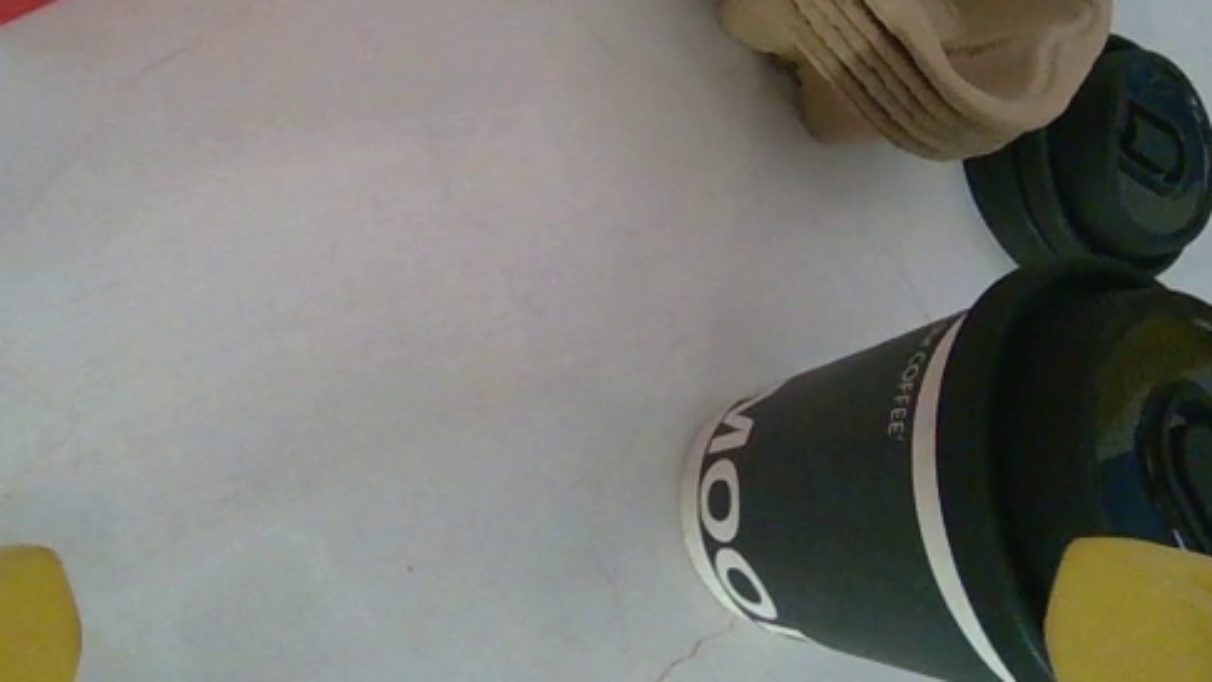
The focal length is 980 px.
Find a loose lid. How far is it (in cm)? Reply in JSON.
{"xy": [1101, 158], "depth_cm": 31.5}
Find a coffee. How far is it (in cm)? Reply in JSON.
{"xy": [941, 504], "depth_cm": 16.8}
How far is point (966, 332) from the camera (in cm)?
18.0
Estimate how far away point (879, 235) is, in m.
0.321
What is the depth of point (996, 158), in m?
0.337
